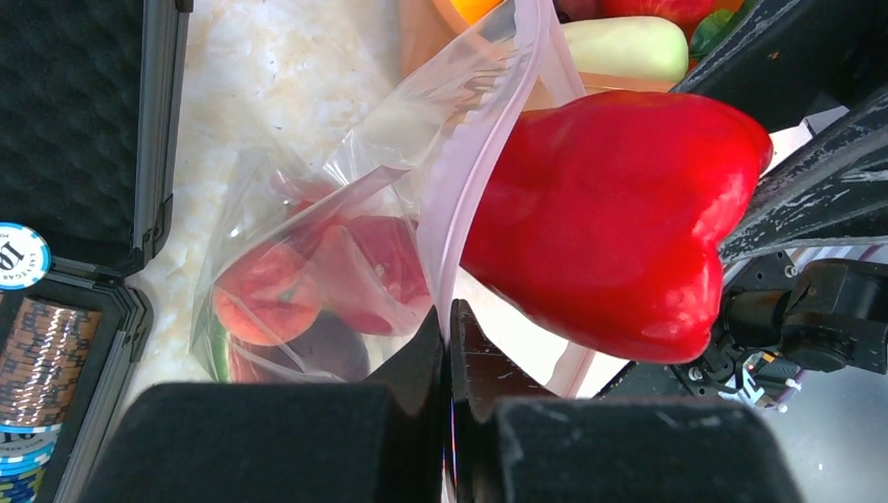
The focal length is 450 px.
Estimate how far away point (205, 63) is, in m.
0.361
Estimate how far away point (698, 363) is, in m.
0.453
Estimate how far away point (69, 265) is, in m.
0.275
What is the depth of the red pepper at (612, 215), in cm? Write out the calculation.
Actual size ≈ 6.4 cm
Endpoints: (571, 339), (654, 93)
Size in pixels = √((654 - 571)² + (339 - 93)²) = 260 px
Distance from the camera = focal length × actual size / size in pixels = 450 × 6.4 / 260 = 11.1 cm
